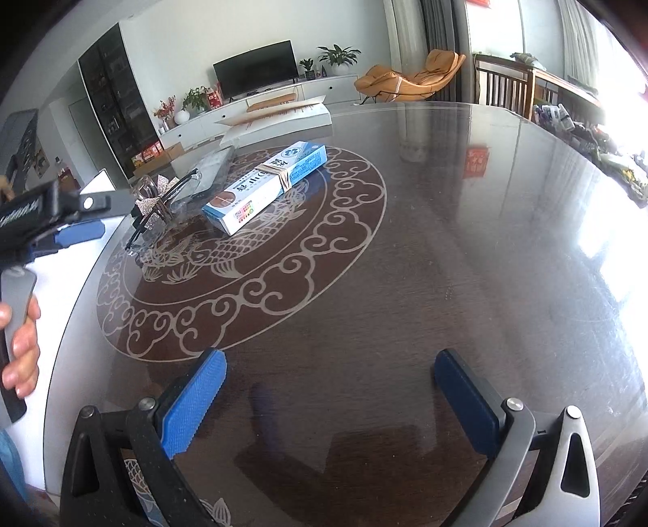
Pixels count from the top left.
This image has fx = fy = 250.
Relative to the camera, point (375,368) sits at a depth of 12.2 centimetres.
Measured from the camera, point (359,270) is 16.4 centimetres away.
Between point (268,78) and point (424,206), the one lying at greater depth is point (268,78).
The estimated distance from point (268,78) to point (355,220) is 296.4 centimetres.
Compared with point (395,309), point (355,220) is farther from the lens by 5.6 centimetres.
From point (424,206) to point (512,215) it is 8.7 centimetres.
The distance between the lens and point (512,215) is 17.3 centimetres.
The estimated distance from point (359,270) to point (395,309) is 3.8 centimetres.
